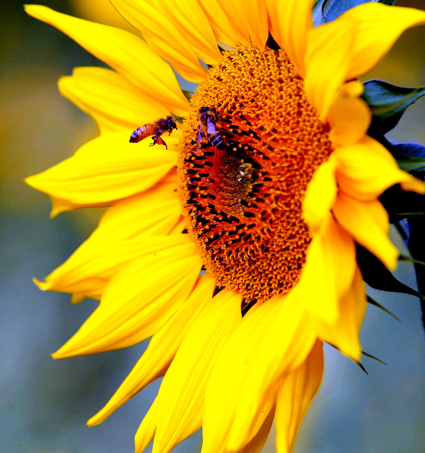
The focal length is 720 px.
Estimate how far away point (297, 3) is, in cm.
15.4
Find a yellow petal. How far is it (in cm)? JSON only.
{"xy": [121, 56], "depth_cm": 19.7}
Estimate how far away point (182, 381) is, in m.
0.19
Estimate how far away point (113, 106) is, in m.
0.20
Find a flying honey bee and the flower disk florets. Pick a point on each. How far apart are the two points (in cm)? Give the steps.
Flying honey bee: pixel (154, 130), depth: about 19.5 cm
Flower disk florets: pixel (251, 172), depth: about 17.8 cm
Gap across the image: about 2.8 cm
Depth gap = 19.5 - 17.8 = 1.7 cm
Distance = sqrt(gap across the image^2 + depth gap^2) = sqrt(2.8^2 + 1.7^2) = 3.3 cm
